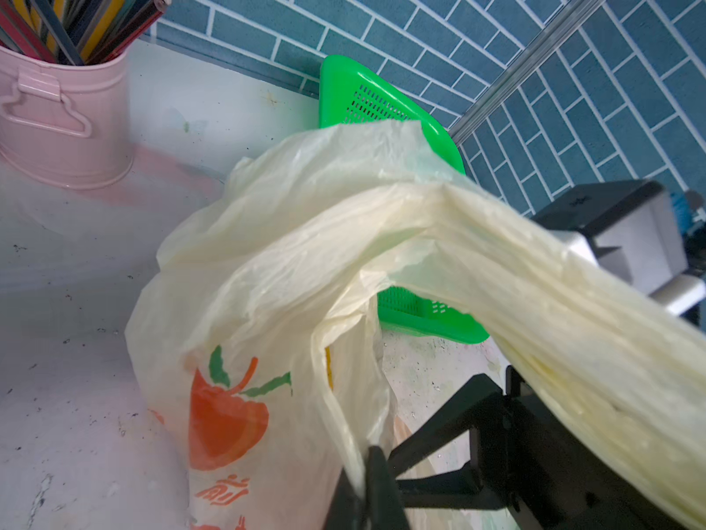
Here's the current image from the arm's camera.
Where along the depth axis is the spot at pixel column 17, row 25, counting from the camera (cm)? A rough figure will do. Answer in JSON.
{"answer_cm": 19}
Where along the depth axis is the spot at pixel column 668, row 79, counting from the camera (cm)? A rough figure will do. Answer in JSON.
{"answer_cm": 49}
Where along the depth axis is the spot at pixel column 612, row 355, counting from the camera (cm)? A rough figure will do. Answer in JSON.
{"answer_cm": 6}
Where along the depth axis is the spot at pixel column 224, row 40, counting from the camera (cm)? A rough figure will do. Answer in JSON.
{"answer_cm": 46}
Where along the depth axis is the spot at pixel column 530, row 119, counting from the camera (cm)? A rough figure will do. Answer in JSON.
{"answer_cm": 66}
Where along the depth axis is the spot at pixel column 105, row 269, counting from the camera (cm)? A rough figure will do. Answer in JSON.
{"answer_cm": 27}
